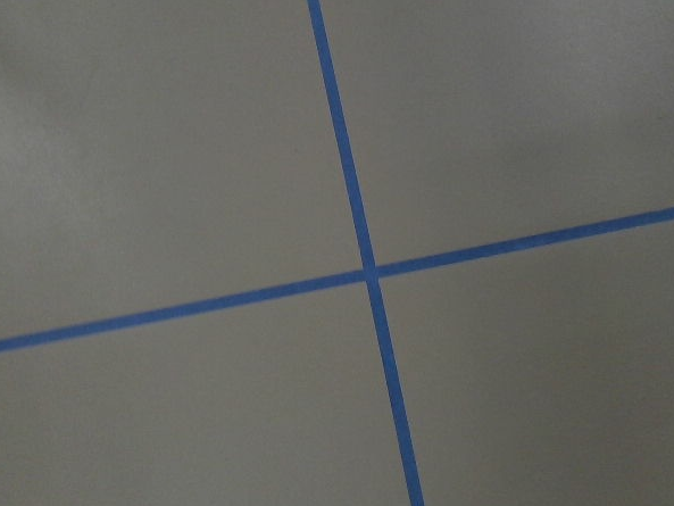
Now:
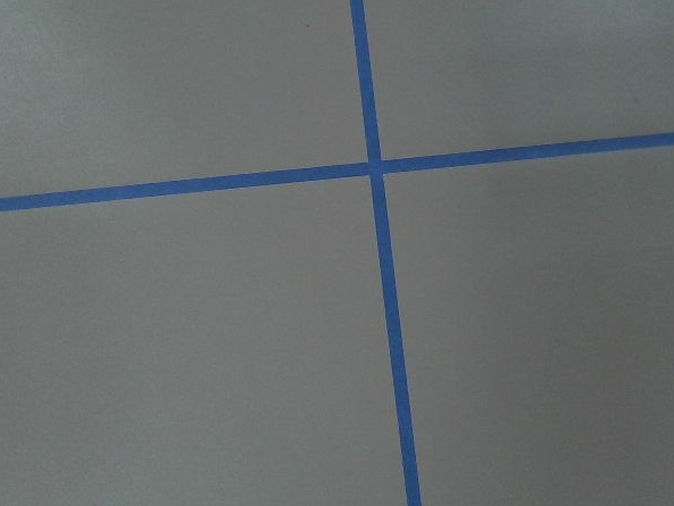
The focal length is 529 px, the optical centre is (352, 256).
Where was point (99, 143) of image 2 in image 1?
[115, 275]
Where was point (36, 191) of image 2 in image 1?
[61, 324]
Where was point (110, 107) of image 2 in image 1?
[123, 240]
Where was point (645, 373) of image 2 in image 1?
[655, 452]
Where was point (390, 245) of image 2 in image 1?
[391, 346]
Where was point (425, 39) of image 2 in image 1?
[407, 148]
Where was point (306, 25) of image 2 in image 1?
[295, 148]
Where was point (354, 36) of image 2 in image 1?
[340, 153]
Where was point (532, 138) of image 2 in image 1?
[517, 231]
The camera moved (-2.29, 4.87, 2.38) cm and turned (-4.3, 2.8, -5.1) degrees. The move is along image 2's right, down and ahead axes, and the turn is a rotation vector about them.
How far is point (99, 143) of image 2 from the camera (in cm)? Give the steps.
In image 1: (115, 275)
Lens distortion: small
Corrected for the turn = (115, 275) rotated by (4.3, -2.8, 5.1) degrees = (84, 212)
Shift in y = 212 - 143 = 69 px
Pixels from centre = 212 - 256 = -44 px
Depth = (focal length * move down - pixels from centre * move ahead) / shift = (529 * 4.87 - (-44) * 2.38) / 69 = (2576.23 - (-104.72)) / 69 = 2680.95 / 69 = 38.9 cm
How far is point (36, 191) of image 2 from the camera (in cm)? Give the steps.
In image 1: (61, 324)
Lens distortion: small
Corrected for the turn = (61, 324) rotated by (4.3, -2.8, 5.1) degrees = (25, 258)
Shift in y = 258 - 191 = 67 px
Pixels from centre = 258 - 256 = 2 px
Depth = (focal length * move down - pixels from centre * move ahead) / shift = (529 * 4.87 - 2 * 2.38) / 67 = (2576.23 - 4.76) / 67 = 2571.47 / 67 = 38.4 cm
